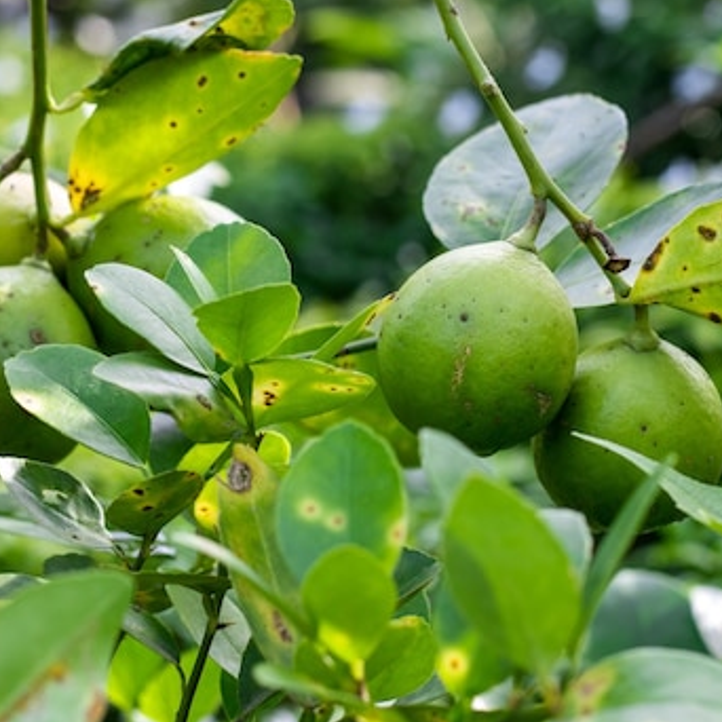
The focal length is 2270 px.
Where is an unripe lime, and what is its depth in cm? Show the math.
Location: (478, 347)
Opposite edges: (433, 427), (533, 252)
Size in pixels = sqrt((533 - 433)^2 + (427 - 252)^2) = 202 px
Physical size ≈ 4.5 cm
Distance = focal length * physical size / size in pixels = 2270 * 4.5 / 202 = 50.6 cm
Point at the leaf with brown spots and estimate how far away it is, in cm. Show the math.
Location: (174, 121)
Opposite edges: (70, 180), (298, 58)
Size in pixels = sqrt((298 - 70)^2 + (180 - 58)^2) = 259 px
Physical size ≈ 6.5 cm
Distance = focal length * physical size / size in pixels = 2270 * 6.5 / 259 = 57.0 cm
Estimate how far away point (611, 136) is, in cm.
58.6
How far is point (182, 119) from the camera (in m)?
0.574
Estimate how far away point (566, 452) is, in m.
0.528
